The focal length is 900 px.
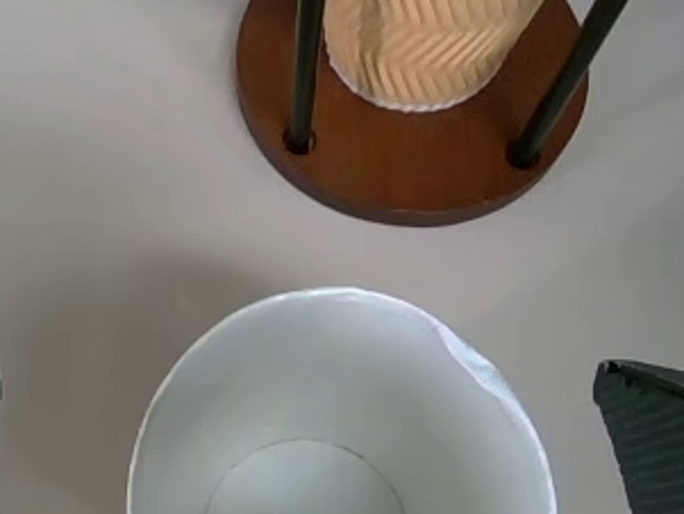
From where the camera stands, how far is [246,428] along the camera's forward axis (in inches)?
8.76

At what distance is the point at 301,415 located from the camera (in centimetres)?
22.7

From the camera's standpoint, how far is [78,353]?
24.5cm

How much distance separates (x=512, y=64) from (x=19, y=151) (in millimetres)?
152

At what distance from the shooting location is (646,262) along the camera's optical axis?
10.78 inches

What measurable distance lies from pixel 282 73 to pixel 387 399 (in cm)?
11.8

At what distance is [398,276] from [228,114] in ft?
0.239

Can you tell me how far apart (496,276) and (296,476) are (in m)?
0.083

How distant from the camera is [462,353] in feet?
0.558

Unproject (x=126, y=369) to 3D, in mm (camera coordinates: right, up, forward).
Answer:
(-61, -32, 246)

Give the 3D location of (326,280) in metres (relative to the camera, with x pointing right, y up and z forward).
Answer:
(-0.005, -0.007, 0.264)

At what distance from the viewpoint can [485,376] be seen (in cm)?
16.9

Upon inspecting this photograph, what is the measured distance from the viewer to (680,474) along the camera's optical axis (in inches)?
3.64

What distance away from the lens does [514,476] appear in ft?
0.559

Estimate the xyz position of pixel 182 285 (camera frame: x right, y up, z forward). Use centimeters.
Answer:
(-4.6, -0.8, 25.7)

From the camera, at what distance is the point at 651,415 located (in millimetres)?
99

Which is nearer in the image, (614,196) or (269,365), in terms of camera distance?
(269,365)

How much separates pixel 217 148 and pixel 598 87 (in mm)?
119

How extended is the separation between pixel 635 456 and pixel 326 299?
0.080 metres

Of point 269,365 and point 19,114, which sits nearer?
point 269,365

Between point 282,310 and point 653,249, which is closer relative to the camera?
point 282,310
